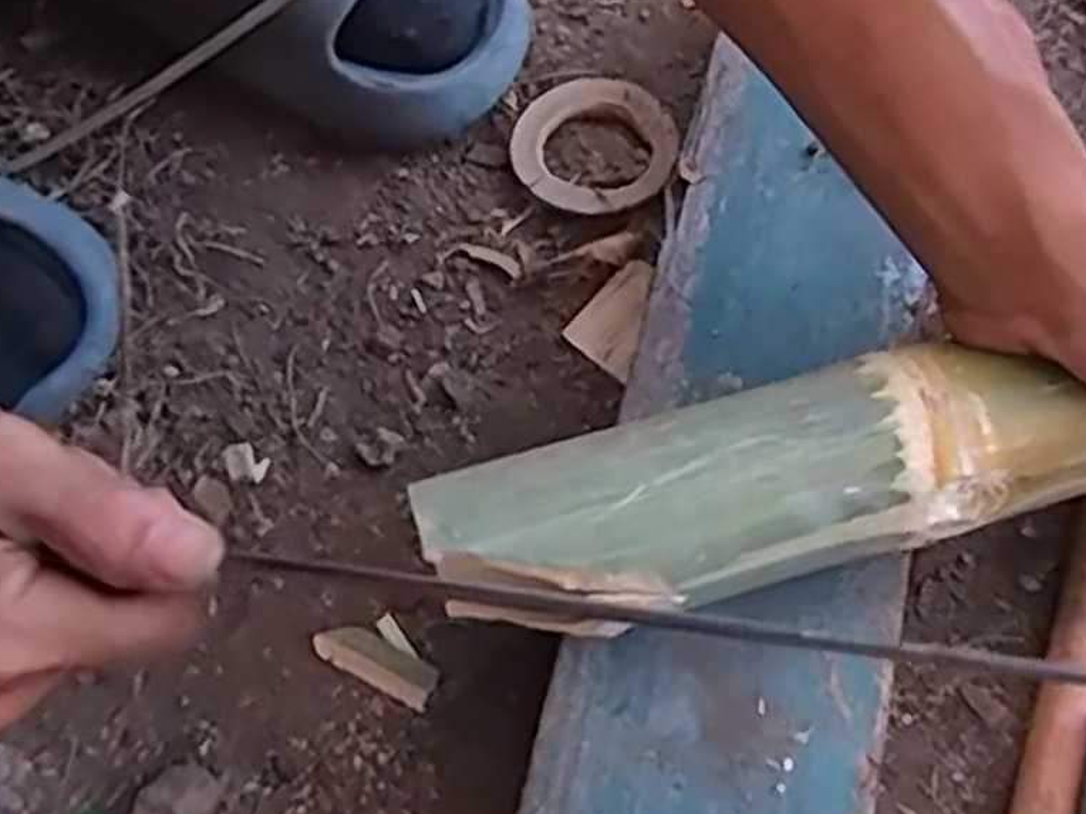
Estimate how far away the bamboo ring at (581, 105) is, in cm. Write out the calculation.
Endpoints: (508, 148), (679, 148)
Actual size ≈ 7.4 cm
Size in pixels = 679 − 508 = 171 px
Focal length ≈ 1110 px
Distance = focal length × actual size ÷ size in pixels = 1110 × 7.4 ÷ 171 = 48.0 cm
